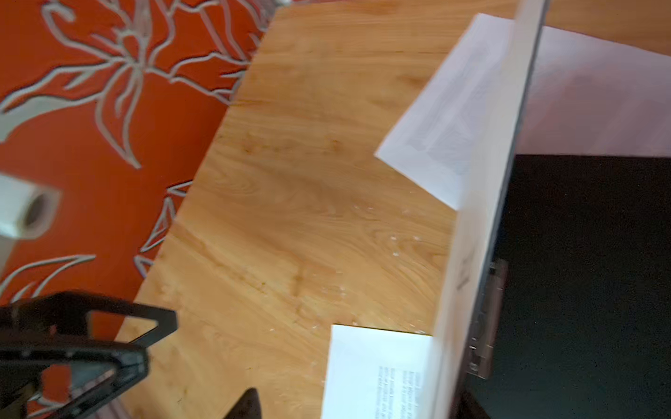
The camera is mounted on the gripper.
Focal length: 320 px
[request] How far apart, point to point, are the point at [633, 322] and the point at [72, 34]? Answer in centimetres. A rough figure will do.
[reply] 73
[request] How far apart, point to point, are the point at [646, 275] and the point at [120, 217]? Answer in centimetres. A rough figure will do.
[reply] 72
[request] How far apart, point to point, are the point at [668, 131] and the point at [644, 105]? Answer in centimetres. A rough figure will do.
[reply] 3
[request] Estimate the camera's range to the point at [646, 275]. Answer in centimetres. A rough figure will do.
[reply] 23
